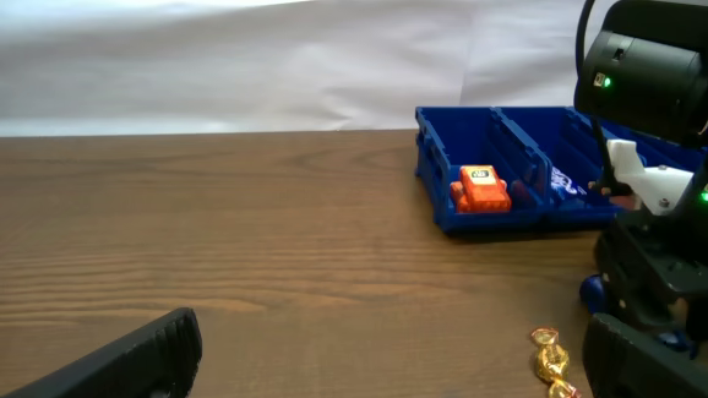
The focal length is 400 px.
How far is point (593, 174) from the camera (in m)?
0.444
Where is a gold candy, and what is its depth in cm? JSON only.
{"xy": [551, 360], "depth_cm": 27.0}
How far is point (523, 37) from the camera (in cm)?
57.2
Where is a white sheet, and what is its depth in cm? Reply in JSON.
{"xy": [240, 49], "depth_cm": 54.2}
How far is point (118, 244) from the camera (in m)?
0.376
